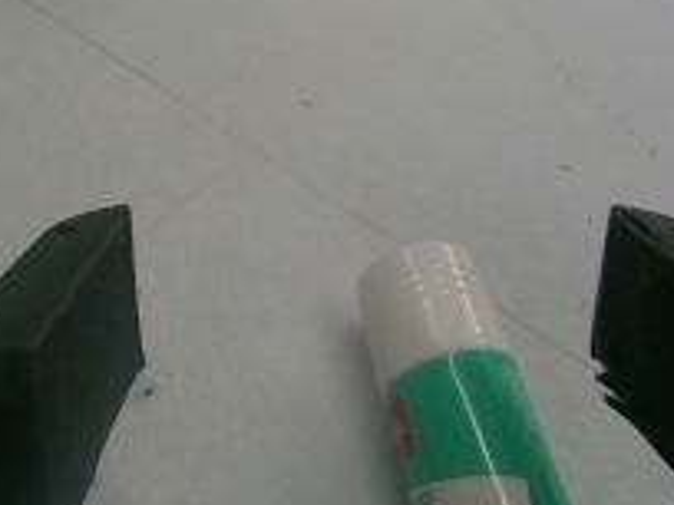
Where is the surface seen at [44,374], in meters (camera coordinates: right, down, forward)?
(-0.028, 0.012, 0.068)

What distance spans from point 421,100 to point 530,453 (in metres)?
0.118

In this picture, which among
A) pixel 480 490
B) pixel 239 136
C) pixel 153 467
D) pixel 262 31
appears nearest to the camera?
pixel 480 490

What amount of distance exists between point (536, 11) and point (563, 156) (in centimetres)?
6.8

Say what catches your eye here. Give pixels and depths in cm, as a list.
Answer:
- glue stick [464, 447]: 12.1 cm

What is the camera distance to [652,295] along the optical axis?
8.8 cm

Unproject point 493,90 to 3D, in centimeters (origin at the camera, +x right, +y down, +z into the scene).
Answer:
(4.6, -4.8, 21.3)

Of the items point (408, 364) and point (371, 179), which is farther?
point (371, 179)

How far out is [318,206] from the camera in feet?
0.606

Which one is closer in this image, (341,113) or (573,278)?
(573,278)

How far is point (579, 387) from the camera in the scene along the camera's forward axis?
6.14 inches

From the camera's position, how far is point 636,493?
0.468 ft

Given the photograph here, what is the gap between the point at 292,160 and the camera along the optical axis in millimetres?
195

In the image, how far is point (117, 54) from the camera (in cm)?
22.2

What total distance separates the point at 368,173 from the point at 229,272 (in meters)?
0.048

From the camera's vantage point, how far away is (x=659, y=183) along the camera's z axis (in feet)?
0.632

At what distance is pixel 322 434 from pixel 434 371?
32 millimetres

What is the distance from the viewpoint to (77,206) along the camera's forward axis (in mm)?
183
